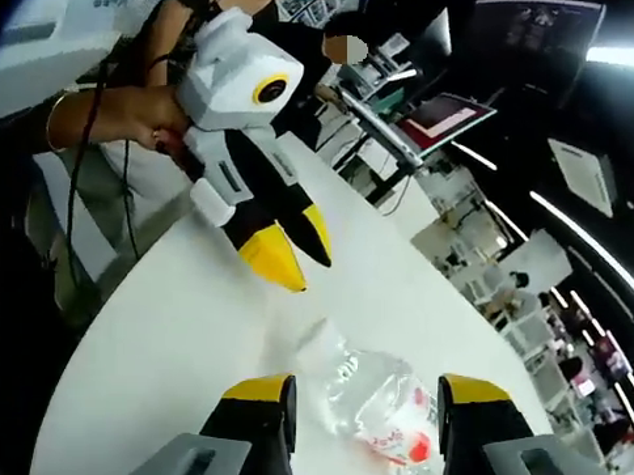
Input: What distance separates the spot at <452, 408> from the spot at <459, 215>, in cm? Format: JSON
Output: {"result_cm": 546.9}
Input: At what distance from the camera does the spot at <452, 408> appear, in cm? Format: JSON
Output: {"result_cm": 7.1}
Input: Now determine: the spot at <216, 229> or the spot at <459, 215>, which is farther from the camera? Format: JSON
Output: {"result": "spot at <459, 215>"}
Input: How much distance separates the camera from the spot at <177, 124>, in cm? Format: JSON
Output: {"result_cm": 18.1}
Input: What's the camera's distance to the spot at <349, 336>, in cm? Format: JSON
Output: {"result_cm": 24.9}
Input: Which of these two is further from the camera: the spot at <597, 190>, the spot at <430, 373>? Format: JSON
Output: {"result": "spot at <597, 190>"}
